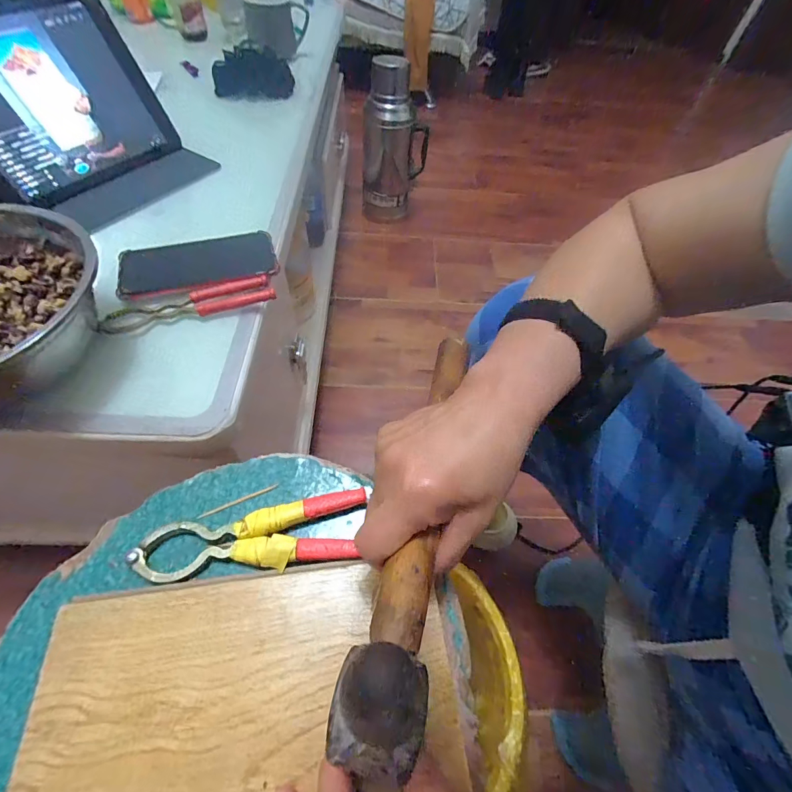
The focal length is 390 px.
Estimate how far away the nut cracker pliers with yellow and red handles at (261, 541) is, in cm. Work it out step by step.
Edge pixels: (139, 543), (364, 505)
Real size ≈ 16.0 cm
Apparent size = √((364 − 139)² + (543 − 505)²) = 228 px
Depth = focal length × real size / apparent size = 390 × 16.0 / 228 = 27.4 cm
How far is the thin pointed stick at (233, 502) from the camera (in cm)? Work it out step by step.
Edge pixels: (197, 518), (277, 485)
Real size ≈ 6.6 cm
Apparent size = √((277 − 197)² + (518 − 485)²) = 87 px
Depth = focal length × real size / apparent size = 390 × 6.6 / 87 = 29.6 cm
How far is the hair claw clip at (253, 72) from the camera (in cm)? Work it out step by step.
Edge pixels: (211, 75), (293, 75)
Real size ≈ 14.2 cm
Apparent size = 293 − 211 = 82 px
Depth = focal length × real size / apparent size = 390 × 14.2 / 82 = 67.5 cm
